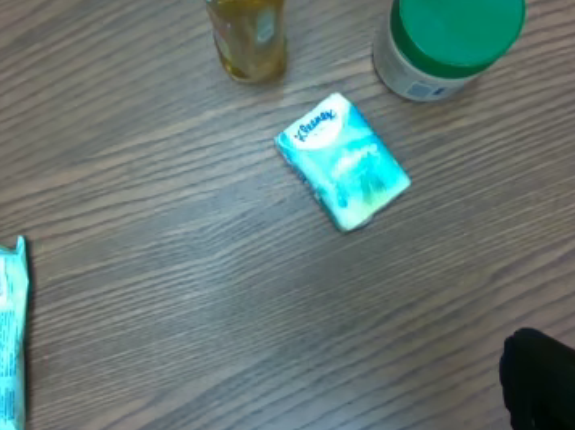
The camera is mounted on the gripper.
1. Suppose the photo is turned upside down. Does the teal tissue pack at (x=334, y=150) end up nearer the bottom than the green-lidded jar?
no
2. Does moving the teal tissue pack rightward, as the camera sees it, eat into the gap between it and the green-lidded jar?
yes
3. In a mirror-image copy of this photo, is the teal tissue pack to the left or right of the green-lidded jar?
right
